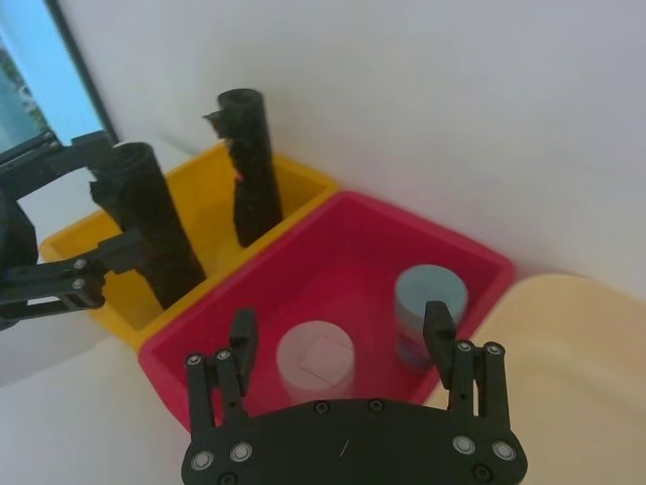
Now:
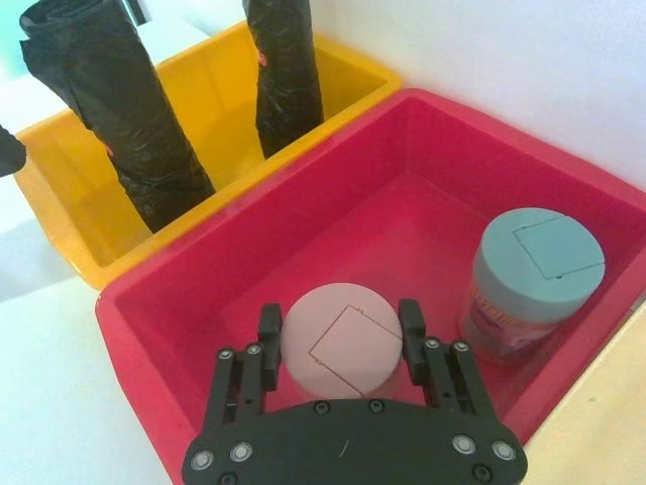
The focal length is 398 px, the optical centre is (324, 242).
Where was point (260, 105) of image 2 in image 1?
[237, 208]
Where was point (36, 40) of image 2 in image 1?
[103, 181]
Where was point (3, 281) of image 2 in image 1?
[26, 360]
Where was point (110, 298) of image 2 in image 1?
[148, 352]
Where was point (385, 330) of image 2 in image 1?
[341, 344]
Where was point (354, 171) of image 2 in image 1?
[310, 250]
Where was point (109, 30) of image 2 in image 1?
[148, 172]
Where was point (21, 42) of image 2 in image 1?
[91, 183]
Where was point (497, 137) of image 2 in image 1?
[402, 221]
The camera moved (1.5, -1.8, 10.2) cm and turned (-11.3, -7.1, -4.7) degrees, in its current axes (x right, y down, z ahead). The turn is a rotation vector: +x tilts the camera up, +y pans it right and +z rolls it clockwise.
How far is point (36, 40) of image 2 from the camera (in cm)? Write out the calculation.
Same point in image 1: (103, 181)
Lens distortion: small
Without the rotation = (103, 181) rotated by (11.3, 7.1, 4.7) degrees = (163, 87)
Shift in x = 163 − 36 = 127 px
Pixels from centre = 163 − 324 = -161 px
Depth = (focal length × move right − pixels from centre × move ahead) ÷ shift = (398 × 1.5 − (-161) × 10.2) ÷ 127 = (597 − (-1642.2)) ÷ 127 = 2239.2 ÷ 127 = 17.6 cm
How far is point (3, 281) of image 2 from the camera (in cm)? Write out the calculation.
Same point in image 1: (26, 360)
Lens distortion: small
Without the rotation = (26, 360) rotated by (11.3, 7.1, 4.7) degrees = (100, 253)
Shift in x = 100 − 3 = 97 px
Pixels from centre = 100 − 324 = -224 px
Depth = (focal length × move right − pixels from centre × move ahead) ÷ shift = (398 × 1.5 − (-224) × 10.2) ÷ 97 = (597 − (-2284.8)) ÷ 97 = 2881.8 ÷ 97 = 29.7 cm
